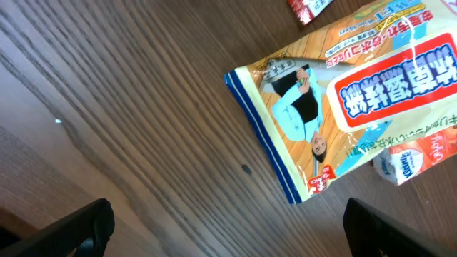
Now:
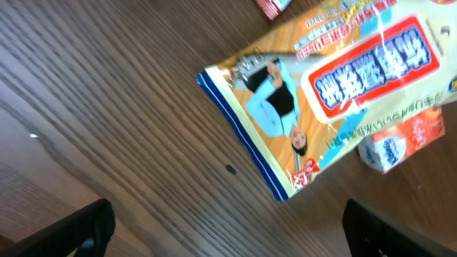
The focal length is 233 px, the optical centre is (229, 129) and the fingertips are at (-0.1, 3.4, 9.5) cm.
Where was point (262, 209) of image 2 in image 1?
[272, 211]
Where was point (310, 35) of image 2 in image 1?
[341, 43]
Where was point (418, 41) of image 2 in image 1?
[450, 58]
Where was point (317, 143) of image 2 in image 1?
[336, 151]
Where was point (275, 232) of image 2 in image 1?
[283, 233]
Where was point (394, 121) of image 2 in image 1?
[416, 136]
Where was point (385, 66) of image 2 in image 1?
[414, 80]
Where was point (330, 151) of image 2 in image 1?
[349, 160]
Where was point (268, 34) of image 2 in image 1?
[300, 39]
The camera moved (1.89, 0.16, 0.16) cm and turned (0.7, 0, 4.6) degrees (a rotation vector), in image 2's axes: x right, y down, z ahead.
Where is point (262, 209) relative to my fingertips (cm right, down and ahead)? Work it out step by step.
In image 1: (272, 211)
Lens distortion: small
Without the rotation = (272, 211) rotated by (-0.7, 0, -4.6) degrees = (279, 210)
Parallax in x = 279 − 262 = 17 px
Pixels from centre = 279 − 229 = 50 px
Depth = (focal length × move right − pixels from centre × move ahead) ÷ parallax = (233 × 1.89 − 50 × 0.16) ÷ 17 = (440.37 − 8) ÷ 17 = 432.37 ÷ 17 = 25.4 cm
Right of the camera = (x − centre x) × depth ÷ focal length = (262 − 229) × 25.4 ÷ 233 = 3.6 cm
Down from the camera = (y − centre y) × depth ÷ focal length = (209 − 129) × 25.4 ÷ 233 = 8.7 cm
From the fingertips = (right, down, depth) − fingertips = (3.6, 8.7, 25.4) − (-0.1, 3.4, 9.5) = (3.7, 5.3, 15.9) cm
Would the fingertips close on that exact spot? no
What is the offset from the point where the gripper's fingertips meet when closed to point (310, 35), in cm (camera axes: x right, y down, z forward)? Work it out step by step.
In image 1: (341, 43)
Lens distortion: small
Without the rotation = (341, 43) rotated by (-0.7, 0, -4.6) degrees = (333, 38)
Parallax in x = 333 − 310 = 23 px
Pixels from centre = 333 − 229 = 104 px
Depth = (focal length × move right − pixels from centre × move ahead) ÷ parallax = (233 × 1.89 − 104 × 0.16) ÷ 23 = (440.37 − 16.64) ÷ 23 = 423.73 ÷ 23 = 18.4 cm
Right of the camera = (x − centre x) × depth ÷ focal length = (310 − 229) × 18.4 ÷ 233 = 6.4 cm
Down from the camera = (y − centre y) × depth ÷ focal length = (35 − 129) × 18.4 ÷ 233 = -7.4 cm
From the fingertips = (right, down, depth) − fingertips = (6.4, -7.4, 18.4) − (-0.1, 3.4, 9.5) = (6.5, -10.8, 8.9) cm
Would the fingertips close on that exact spot? no
